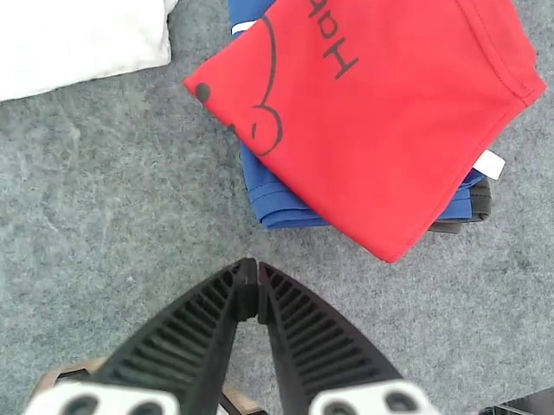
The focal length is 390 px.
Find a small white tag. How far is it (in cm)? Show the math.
Pixel: (491, 164)
Endpoints: (479, 157), (501, 171)
Apparent size = √((501 - 479)² + (171 - 157)²) = 26 px
Real size ≈ 1.6 cm
Distance = focal length · real size / apparent size = 390 · 1.6 / 26 = 24.0 cm
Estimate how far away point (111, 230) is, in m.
0.225
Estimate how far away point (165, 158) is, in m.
0.233
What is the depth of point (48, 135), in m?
0.217
